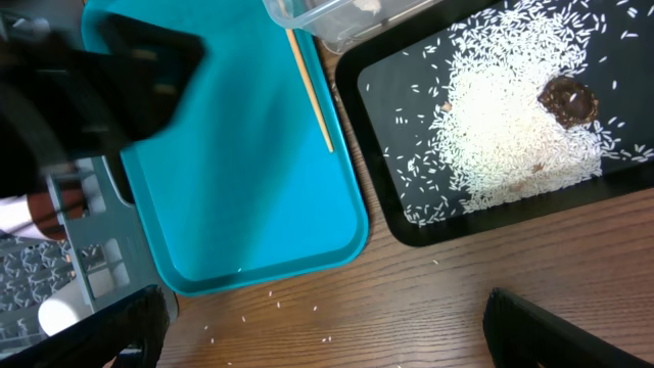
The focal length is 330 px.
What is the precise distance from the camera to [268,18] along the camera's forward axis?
1.173 feet

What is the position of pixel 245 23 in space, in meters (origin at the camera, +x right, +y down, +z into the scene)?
(-0.087, -0.178, 0.367)

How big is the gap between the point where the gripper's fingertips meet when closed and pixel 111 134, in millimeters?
163

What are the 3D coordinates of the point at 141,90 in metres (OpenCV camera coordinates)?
(-0.101, -0.051, 0.183)

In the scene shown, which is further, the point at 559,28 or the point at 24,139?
the point at 559,28

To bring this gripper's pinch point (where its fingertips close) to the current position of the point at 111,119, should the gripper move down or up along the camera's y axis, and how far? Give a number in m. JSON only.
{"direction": "up", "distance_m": 0.070}

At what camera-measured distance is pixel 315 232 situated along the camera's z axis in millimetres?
369

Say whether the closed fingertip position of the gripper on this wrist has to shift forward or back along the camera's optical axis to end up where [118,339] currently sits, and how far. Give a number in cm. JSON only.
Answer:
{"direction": "back", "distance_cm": 2.2}

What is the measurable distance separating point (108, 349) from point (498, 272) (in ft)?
1.051

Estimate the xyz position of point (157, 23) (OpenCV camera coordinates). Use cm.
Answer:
(-20.7, -19.9, 41.0)

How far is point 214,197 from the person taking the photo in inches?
16.24

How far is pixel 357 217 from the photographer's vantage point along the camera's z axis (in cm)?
34.9

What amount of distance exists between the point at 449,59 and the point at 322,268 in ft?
0.792

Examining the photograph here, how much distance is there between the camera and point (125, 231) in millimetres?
423

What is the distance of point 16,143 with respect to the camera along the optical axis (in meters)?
0.158

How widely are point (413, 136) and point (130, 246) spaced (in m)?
0.373

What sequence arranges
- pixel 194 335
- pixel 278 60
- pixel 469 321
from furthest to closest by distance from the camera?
1. pixel 194 335
2. pixel 278 60
3. pixel 469 321

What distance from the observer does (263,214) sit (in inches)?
15.37

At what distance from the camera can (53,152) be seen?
0.567ft

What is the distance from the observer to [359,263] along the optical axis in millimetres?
357

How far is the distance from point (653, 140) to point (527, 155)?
0.085 metres

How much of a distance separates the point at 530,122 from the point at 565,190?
64 mm

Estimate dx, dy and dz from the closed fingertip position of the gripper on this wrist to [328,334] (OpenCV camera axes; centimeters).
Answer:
(0.5, 14.1, 28.7)

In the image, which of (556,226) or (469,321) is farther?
(469,321)

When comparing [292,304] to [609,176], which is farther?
[292,304]

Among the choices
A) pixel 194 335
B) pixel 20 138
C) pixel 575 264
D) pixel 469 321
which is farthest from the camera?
pixel 194 335

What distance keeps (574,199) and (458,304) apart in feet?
0.460
